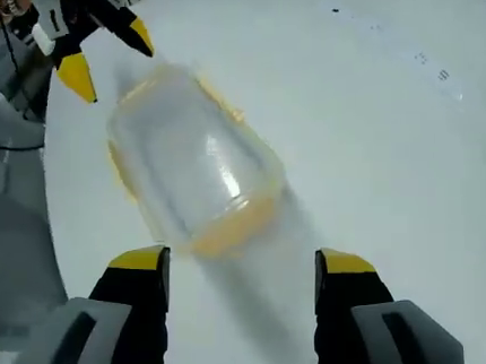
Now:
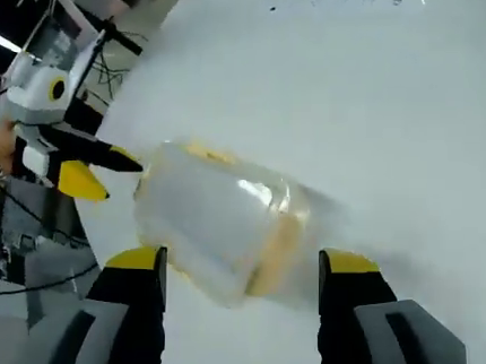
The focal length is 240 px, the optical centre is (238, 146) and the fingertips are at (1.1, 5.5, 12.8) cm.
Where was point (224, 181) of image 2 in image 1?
[217, 133]
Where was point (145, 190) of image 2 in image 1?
[132, 103]
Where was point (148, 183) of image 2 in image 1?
[138, 97]
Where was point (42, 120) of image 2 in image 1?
out of view
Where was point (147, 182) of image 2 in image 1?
[138, 96]
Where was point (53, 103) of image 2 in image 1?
out of view
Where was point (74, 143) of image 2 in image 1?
[98, 2]
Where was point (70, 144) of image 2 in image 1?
[93, 5]
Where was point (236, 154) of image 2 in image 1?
[242, 113]
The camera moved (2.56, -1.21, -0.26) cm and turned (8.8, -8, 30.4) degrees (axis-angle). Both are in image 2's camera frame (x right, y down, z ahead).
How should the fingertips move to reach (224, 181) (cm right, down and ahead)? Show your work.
Match in image 1: (217, 133)
Lens distortion: small
Without the rotation = (217, 133) rotated by (-8.8, 8, -30.4) degrees = (255, 172)
Parallax in x = 255 − 224 = 31 px
Pixels from centre = 255 − 238 = 17 px
Depth = (focal length × move right − pixels from centre × move ahead) / parallax = (240 × 2.56 − 17 × (-0.26)) / 31 = (614.4 − (-4.42)) / 31 = 618.82 / 31 = 20.0 cm
Right of the camera = (x − centre x) × depth / focal length = (224 − 238) × 20.0 / 240 = -1.2 cm
Down from the camera = (y − centre y) × depth / focal length = (181 − 146) × 20.0 / 240 = 2.9 cm
Offset = (right, down, depth) − fingertips = (-1.2, 2.9, 20.0) − (1.1, 5.5, 12.8) = (-2.3, -2.6, 7.2) cm
Between the fingers? no
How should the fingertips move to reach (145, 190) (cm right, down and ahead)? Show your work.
Match in image 1: (132, 103)
Lens distortion: too large to triangulate
Depth by eye ≈ 25.0 cm
Right of the camera ≈ -10.3 cm
Down from the camera ≈ 4.9 cm
Offset = (right, down, depth) − fingertips = (-10.3, 4.9, 25.0) − (1.1, 5.5, 12.8) = (-11.4, -0.6, 12.2) cm
Between the fingers? no
